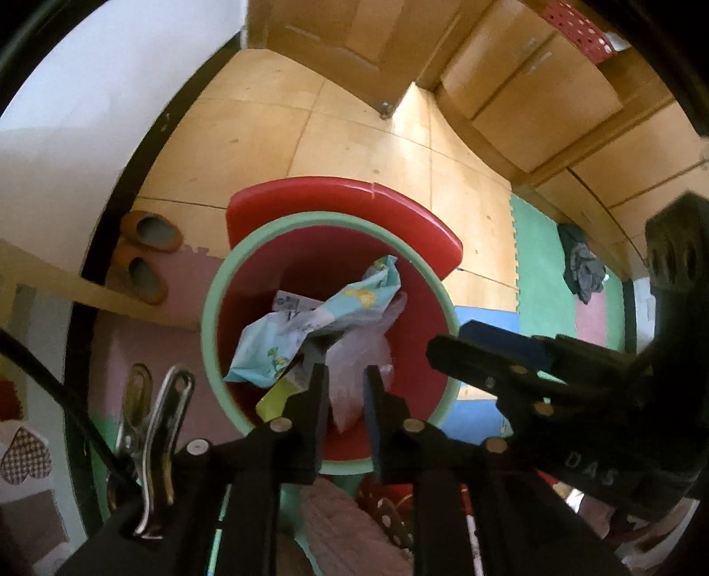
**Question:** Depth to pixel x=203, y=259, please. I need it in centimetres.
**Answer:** 67.3 cm

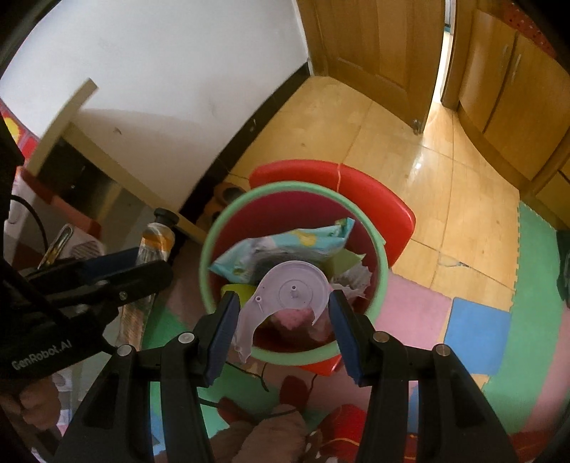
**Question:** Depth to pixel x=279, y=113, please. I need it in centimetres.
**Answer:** 111.5 cm

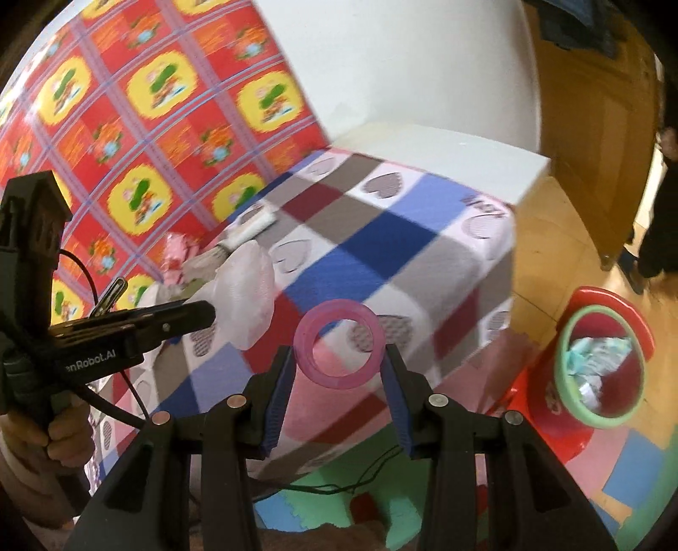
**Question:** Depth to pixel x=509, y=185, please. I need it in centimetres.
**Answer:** 23.6 cm

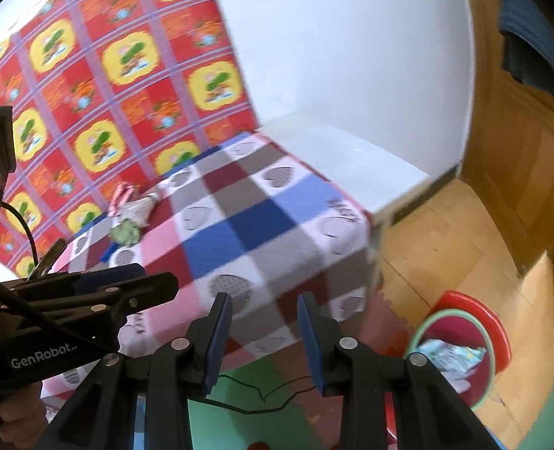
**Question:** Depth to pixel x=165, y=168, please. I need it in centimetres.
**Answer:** 51.7 cm

